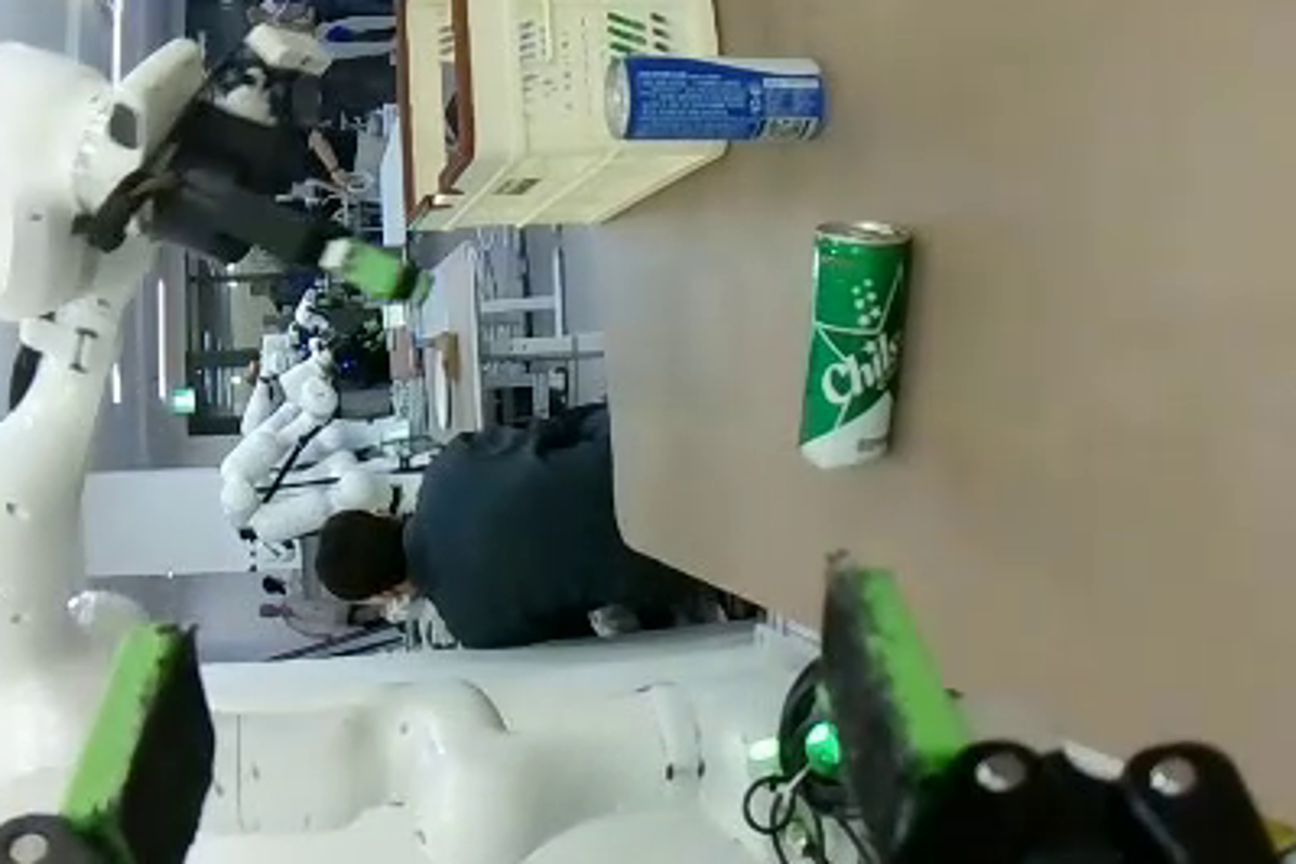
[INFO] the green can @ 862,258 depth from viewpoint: 609 mm
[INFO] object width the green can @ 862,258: 51 mm
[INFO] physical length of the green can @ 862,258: 135 mm
